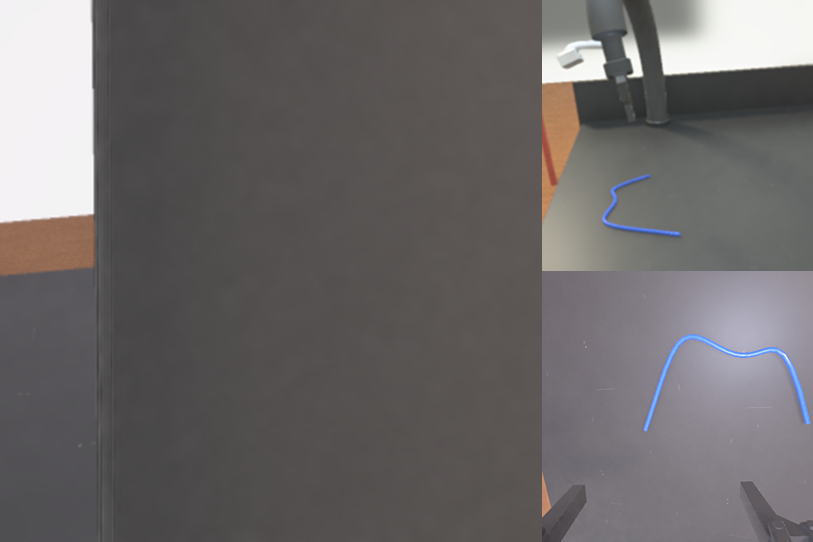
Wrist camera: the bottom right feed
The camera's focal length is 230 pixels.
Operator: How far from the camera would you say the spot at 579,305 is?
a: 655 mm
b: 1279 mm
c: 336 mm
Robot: c
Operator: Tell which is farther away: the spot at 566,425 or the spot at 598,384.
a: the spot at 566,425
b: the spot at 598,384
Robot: a
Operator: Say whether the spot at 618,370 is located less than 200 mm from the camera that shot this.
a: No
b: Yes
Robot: a
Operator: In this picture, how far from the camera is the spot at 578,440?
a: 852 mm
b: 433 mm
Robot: b
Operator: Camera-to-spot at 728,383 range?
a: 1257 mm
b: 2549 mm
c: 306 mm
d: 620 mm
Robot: c
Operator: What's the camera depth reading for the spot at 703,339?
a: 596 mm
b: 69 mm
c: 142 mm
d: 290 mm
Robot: d
